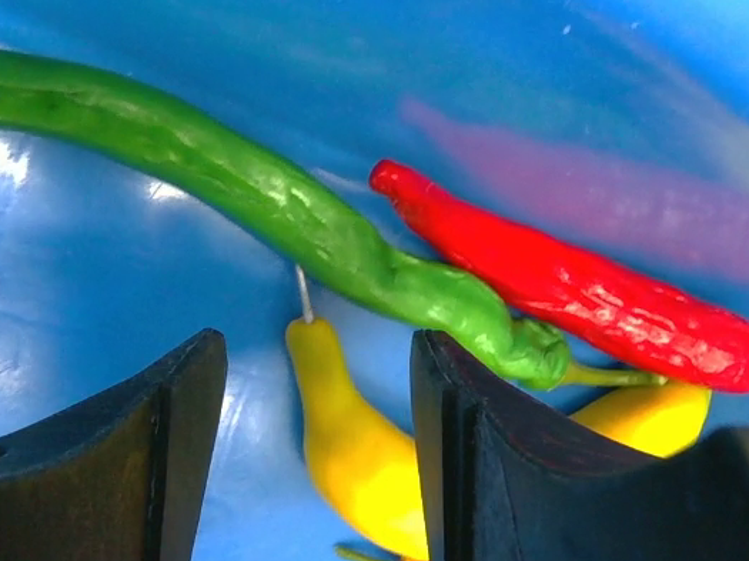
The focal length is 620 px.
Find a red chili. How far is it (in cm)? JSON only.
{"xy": [588, 291], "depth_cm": 19.1}
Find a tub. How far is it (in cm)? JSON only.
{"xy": [30, 42], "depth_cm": 14.3}
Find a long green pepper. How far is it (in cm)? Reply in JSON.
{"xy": [174, 150], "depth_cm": 15.0}
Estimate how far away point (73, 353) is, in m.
0.163
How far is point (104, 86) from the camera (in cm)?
14.3
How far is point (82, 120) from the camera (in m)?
0.143
